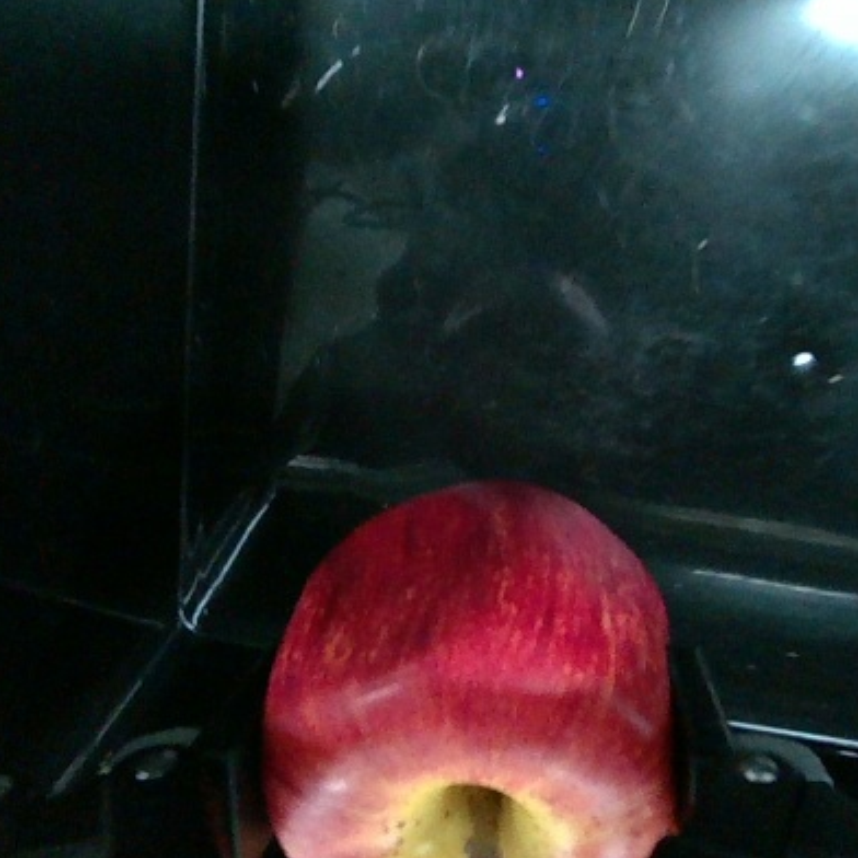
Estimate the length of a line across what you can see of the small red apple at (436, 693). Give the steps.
True size ≈ 6.1 cm
Opposite edges: (268, 693), (670, 693)
Size in the image = 670 - 268 = 402 px
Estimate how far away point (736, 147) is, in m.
0.190
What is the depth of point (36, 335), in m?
0.149
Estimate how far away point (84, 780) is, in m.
0.187
